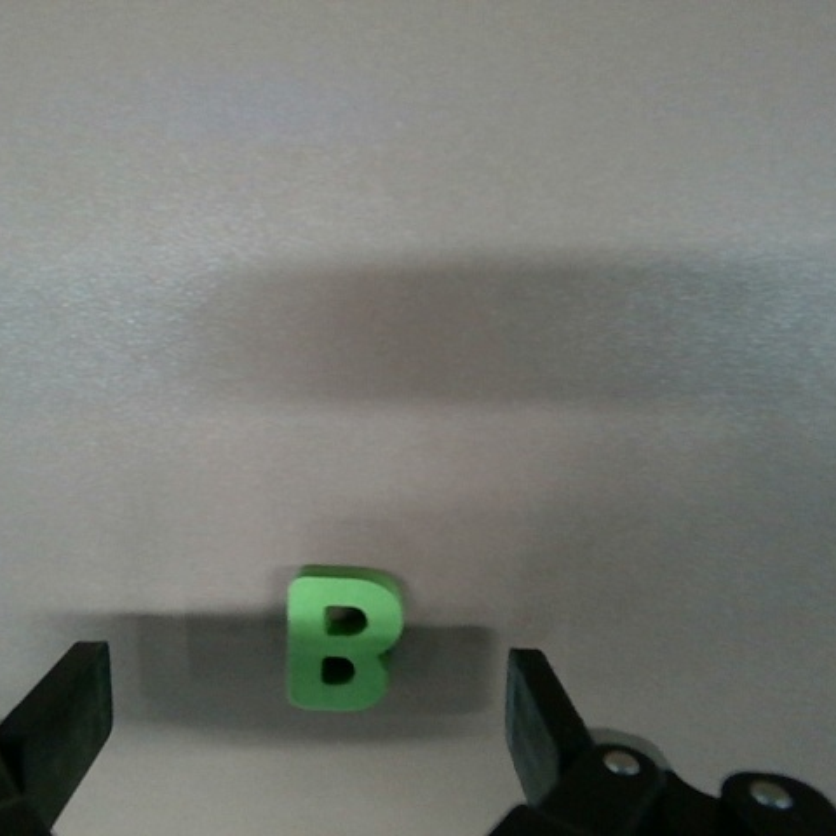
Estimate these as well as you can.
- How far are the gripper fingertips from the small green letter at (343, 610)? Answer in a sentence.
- Distance from the claw tips to the small green letter at (343, 610) is estimated at 1.0 in.
